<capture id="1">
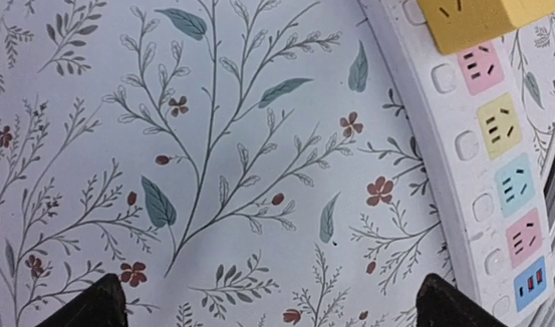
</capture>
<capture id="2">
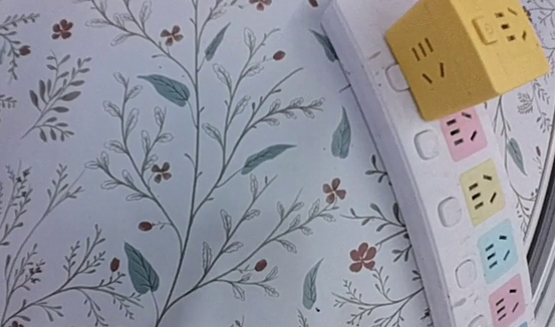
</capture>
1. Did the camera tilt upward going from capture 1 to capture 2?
yes
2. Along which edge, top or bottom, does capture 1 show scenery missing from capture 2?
bottom
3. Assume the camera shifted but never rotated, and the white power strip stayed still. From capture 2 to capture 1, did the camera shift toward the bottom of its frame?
yes
